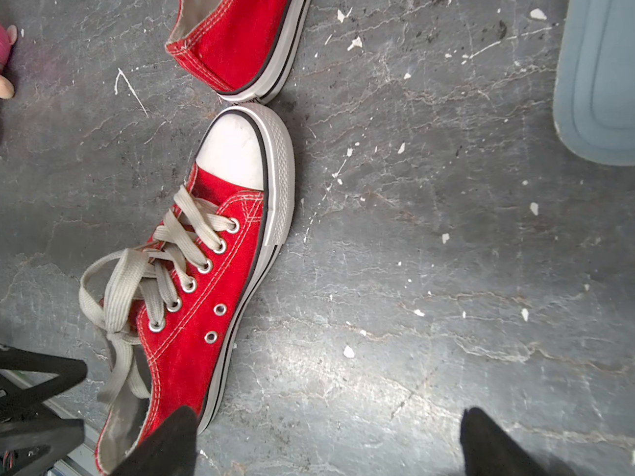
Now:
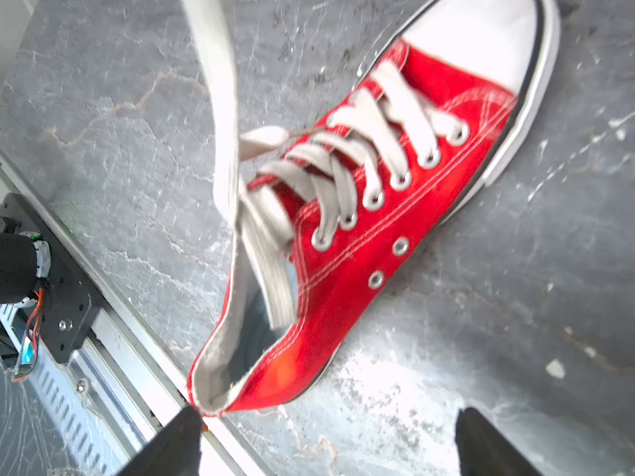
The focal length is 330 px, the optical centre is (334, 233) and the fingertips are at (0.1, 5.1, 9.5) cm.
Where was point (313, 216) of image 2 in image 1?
[145, 310]
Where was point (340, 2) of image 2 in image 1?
[160, 135]
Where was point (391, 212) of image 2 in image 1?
[204, 290]
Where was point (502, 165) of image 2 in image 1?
[285, 225]
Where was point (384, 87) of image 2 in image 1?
[180, 206]
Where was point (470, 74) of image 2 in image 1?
[231, 184]
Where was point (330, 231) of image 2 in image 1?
[161, 316]
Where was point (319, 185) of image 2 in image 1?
[145, 287]
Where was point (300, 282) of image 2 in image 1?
[148, 358]
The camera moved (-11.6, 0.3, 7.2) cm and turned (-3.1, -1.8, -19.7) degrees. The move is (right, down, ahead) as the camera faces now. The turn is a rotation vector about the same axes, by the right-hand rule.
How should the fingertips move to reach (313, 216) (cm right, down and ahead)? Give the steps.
Same point in image 1: (145, 310)
Lens distortion: small
Without the rotation = (145, 310) rotated by (3.1, 1.8, 19.7) degrees = (148, 226)
Parallax in x = 148 - 313 = -165 px
Pixels from centre = 148 - 334 = -186 px
Depth = (focal length × move right - pixels from centre × move ahead) / parallax = (330 × (-11.6) - (-186) × 7.2) / (-165) = (-3828 - (-1339.2)) / (-165) = -2488.8 / (-165) = 15.1 cm
Right of the camera = (x - centre x) × depth / focal length = (313 - 334) × 15.1 / 330 = -1.0 cm
Down from the camera = (y - centre y) × depth / focal length = (216 - 233) × 15.1 / 330 = -0.8 cm
From the fingertips = (right, down, depth) - fingertips = (-1.0, -0.8, 15.1) - (0.1, 5.1, 9.5) = (-1.1, -5.9, 5.6) cm
Between the fingers? no
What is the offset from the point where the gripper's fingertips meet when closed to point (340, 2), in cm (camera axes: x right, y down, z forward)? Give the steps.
Same point in image 1: (160, 135)
Lens distortion: small
Without the rotation = (160, 135) rotated by (3.1, 1.8, 19.7) degrees = (215, 65)
Parallax in x = 215 - 340 = -125 px
Pixels from centre = 215 - 334 = -119 px
Depth = (focal length × move right - pixels from centre × move ahead) / parallax = (330 × (-11.6) - (-119) × 7.2) / (-125) = (-3828 - (-856.8)) / (-125) = -2971.2 / (-125) = 23.8 cm
Right of the camera ≈ 0.5 cm
Down from the camera ≈ -15.5 cm
From the fingertips = (right, down, depth) - fingertips = (0.5, -15.5, 23.8) - (0.1, 5.1, 9.5) = (0.4, -20.6, 14.3) cm
Between the fingers? no
